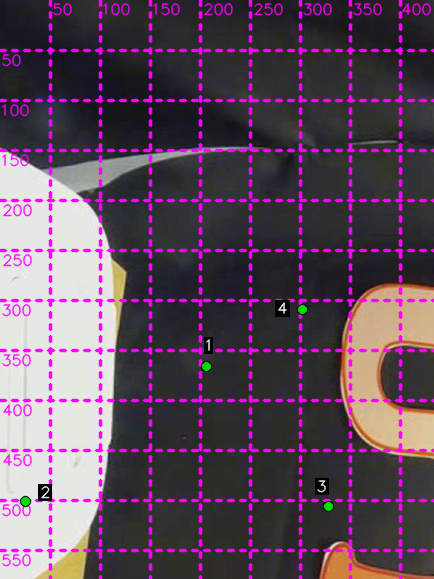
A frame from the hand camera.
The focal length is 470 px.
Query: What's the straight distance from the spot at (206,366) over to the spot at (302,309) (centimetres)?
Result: 20.3 cm.
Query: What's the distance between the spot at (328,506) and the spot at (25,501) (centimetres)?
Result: 54.6 cm.
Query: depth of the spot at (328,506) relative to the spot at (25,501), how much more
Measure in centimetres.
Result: 40.6 cm.
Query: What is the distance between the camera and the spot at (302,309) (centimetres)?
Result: 75.6 cm.
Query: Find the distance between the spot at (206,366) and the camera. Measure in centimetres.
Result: 74.9 cm.
